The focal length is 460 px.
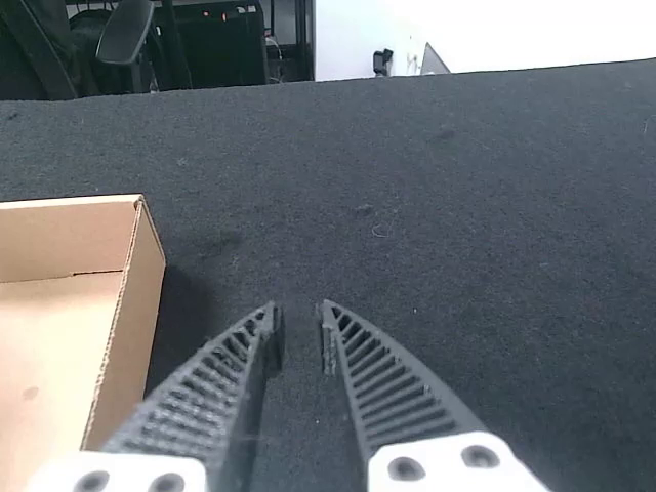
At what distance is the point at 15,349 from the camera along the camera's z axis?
0.736ft

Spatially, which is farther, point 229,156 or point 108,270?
point 229,156

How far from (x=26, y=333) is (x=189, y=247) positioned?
0.089 m

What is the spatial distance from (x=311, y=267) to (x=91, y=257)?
0.382 feet

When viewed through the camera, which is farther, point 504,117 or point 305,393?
point 504,117

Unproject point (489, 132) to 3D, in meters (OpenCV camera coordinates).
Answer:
(0.121, -0.078, 0.338)

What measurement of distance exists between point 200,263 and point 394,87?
0.727 feet

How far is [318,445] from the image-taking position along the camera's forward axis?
0.192m

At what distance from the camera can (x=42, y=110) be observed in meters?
0.364

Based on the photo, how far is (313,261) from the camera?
258 mm

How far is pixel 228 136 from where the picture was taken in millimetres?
338

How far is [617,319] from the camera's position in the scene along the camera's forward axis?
23.2 cm

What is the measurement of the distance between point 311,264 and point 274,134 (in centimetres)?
12.5

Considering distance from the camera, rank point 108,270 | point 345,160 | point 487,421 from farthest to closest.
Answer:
point 345,160 > point 108,270 > point 487,421

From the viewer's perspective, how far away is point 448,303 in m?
0.239

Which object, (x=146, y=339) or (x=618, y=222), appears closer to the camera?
(x=146, y=339)

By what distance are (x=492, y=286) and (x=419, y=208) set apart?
66 millimetres

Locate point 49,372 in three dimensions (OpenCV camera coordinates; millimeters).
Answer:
(-126, 61, 217)

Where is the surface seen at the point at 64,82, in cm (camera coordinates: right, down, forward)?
(-35.0, -21.4, 63.4)

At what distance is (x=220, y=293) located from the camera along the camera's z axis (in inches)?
9.66

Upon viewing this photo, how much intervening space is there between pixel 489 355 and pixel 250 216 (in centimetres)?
15.4

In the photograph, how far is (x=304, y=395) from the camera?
207 mm

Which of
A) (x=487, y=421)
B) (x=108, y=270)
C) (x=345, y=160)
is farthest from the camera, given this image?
(x=345, y=160)
